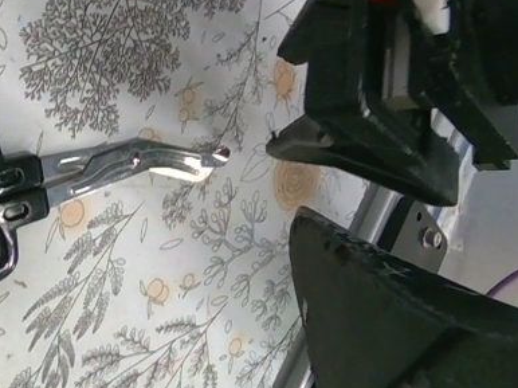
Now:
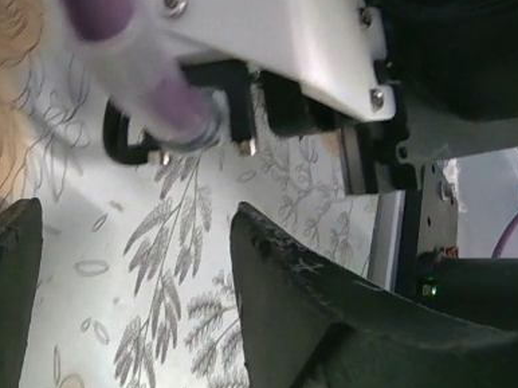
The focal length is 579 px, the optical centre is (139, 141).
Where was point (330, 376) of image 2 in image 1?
on the gripper
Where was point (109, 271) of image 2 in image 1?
[5, 335]
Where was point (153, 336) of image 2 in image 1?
[42, 381]
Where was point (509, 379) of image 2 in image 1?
on the gripper
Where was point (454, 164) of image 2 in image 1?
[459, 204]
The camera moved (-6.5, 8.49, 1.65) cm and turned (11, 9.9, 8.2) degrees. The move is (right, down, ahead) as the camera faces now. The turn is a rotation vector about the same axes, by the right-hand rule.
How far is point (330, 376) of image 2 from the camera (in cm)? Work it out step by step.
Same point in image 1: it moves with the camera, so can't triangulate
Depth by eye ≈ 7.1 cm
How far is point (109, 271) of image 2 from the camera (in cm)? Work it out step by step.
Same point in image 1: (5, 335)
Lens distortion: small
With the camera's turn undone = (5, 335) rotated by (-11, -9.9, -8.2) degrees = (-82, 513)
Shift in y = 513 - 271 = 242 px
Pixels from centre = 513 - 141 = 372 px
Depth = (focal length × move down - pixels from centre × move ahead) / shift = (579 × 8.49 - 372 × 1.65) / 242 = (4915.71 - 613.8) / 242 = 4301.91 / 242 = 17.8 cm
